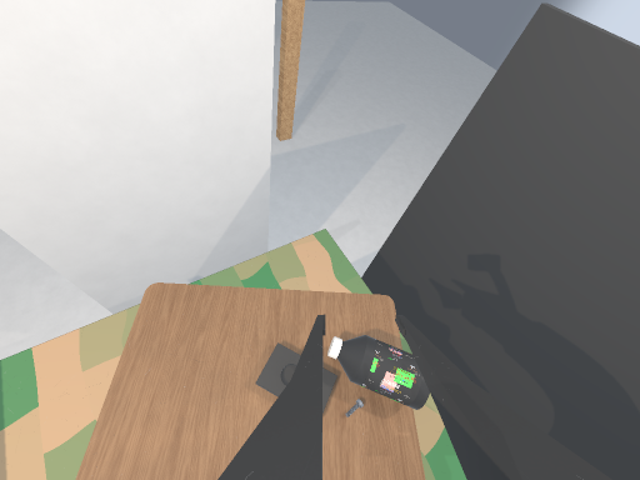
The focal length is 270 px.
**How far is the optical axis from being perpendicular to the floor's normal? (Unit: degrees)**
54°

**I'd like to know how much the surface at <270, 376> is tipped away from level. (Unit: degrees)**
0°

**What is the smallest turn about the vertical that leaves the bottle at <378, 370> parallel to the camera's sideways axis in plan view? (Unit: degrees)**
20°

